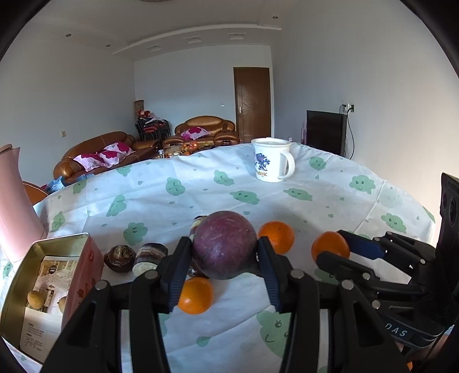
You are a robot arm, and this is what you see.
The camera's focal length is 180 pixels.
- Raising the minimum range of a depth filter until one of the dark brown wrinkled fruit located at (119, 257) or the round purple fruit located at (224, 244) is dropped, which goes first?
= the round purple fruit
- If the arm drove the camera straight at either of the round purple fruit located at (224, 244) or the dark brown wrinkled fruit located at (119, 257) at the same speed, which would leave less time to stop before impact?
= the round purple fruit
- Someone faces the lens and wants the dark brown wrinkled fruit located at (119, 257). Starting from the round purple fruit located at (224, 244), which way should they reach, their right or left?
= right
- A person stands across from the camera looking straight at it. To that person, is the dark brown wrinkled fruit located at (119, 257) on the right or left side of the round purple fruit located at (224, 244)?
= right
